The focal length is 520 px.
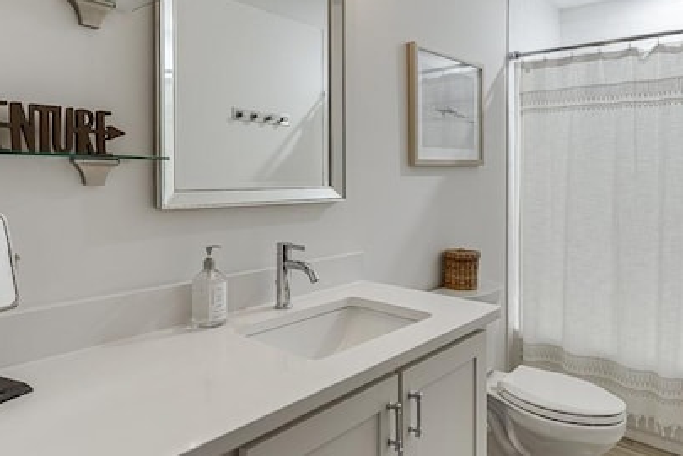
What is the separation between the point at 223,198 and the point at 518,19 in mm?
2126

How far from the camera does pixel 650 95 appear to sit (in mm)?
2265

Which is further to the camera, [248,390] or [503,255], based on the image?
[503,255]

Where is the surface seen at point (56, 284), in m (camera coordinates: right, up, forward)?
(-0.58, -0.11, 1.13)

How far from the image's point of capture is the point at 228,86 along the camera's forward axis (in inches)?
55.1

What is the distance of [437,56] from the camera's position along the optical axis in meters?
2.11

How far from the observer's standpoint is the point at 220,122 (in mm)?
1389

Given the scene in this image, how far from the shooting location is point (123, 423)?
0.83 m

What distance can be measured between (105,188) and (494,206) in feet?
6.28

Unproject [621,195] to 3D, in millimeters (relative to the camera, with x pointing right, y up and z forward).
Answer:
(1325, 158, 2380)

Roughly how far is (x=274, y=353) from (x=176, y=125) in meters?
0.60

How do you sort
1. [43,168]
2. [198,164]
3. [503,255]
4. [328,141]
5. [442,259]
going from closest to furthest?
[43,168] < [198,164] < [328,141] < [442,259] < [503,255]

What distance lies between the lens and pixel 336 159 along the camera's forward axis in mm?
1690

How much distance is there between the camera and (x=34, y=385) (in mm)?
976

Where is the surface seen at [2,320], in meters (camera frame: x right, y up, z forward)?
(-0.64, -0.17, 1.05)

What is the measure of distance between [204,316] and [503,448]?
144 cm

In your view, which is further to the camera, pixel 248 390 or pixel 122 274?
pixel 122 274

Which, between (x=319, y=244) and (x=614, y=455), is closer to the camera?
(x=319, y=244)

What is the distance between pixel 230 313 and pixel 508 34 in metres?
2.09

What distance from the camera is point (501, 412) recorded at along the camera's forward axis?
6.70 ft

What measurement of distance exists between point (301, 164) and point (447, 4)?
1131 millimetres

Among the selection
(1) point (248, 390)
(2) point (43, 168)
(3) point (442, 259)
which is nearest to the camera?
(1) point (248, 390)

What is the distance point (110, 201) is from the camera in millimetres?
1201
